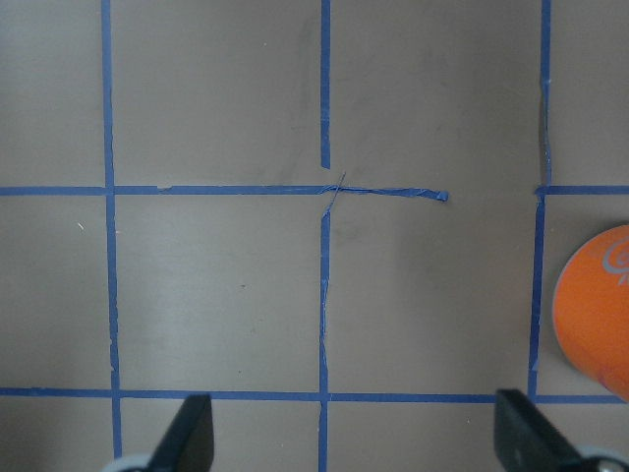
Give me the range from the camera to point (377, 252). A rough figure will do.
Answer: about 51 centimetres
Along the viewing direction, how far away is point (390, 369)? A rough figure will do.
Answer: about 53 centimetres
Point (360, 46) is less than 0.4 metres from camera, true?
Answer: no
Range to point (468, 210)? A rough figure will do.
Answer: about 51 centimetres
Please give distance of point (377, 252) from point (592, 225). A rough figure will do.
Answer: about 24 centimetres
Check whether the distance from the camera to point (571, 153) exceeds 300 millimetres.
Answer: yes
